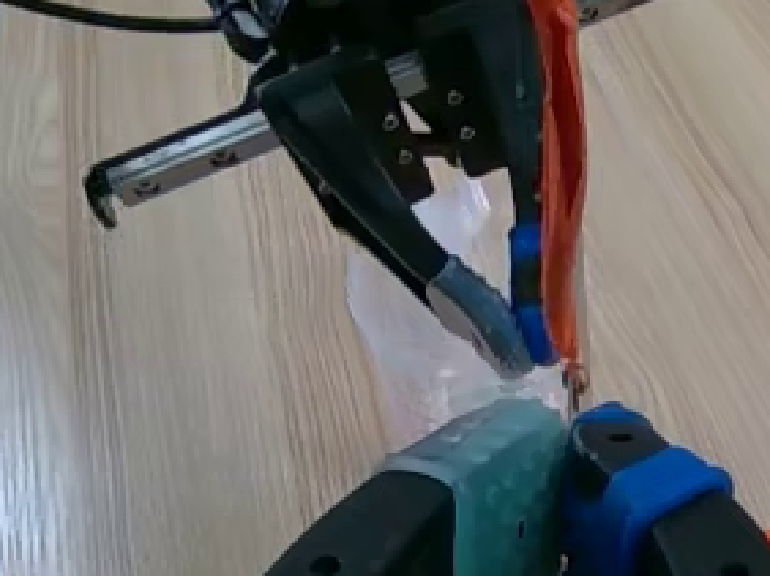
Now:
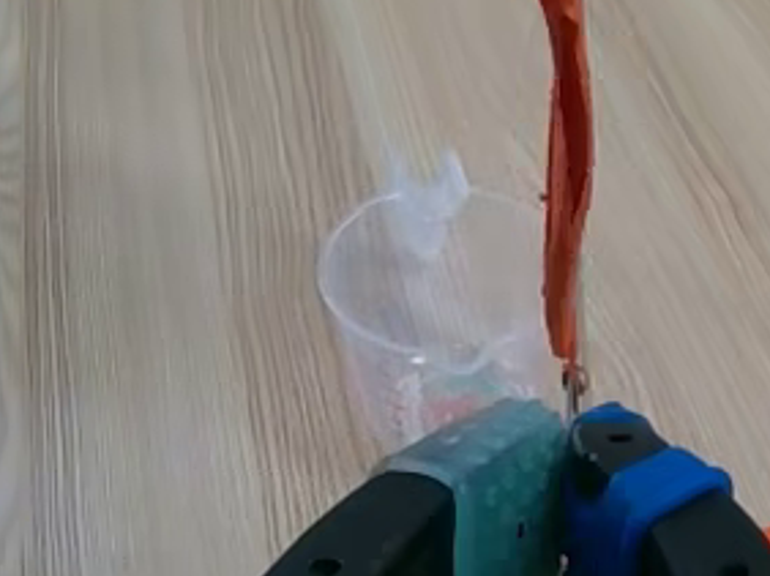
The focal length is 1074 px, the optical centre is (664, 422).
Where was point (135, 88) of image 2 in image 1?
[168, 122]
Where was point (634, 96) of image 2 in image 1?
[648, 111]
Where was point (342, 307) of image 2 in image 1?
[372, 325]
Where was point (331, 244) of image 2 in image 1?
[360, 266]
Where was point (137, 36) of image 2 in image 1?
[168, 72]
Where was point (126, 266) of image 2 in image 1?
[166, 293]
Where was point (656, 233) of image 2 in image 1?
[672, 243]
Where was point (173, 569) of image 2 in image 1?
out of view
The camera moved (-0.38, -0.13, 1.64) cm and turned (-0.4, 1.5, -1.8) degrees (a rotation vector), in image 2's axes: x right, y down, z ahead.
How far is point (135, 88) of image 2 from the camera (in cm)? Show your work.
In image 1: (168, 122)
Lens distortion: too large to triangulate
Estimated depth: about 58.9 cm
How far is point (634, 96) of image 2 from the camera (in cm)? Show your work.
In image 1: (648, 111)
Lens distortion: small
With the camera's turn undone = (648, 111) rotated by (0.4, -1.5, 1.8) degrees = (630, 102)
Parallax in y = 102 - 96 = 6 px, too small to triangulate
Estimated depth: about 63.1 cm
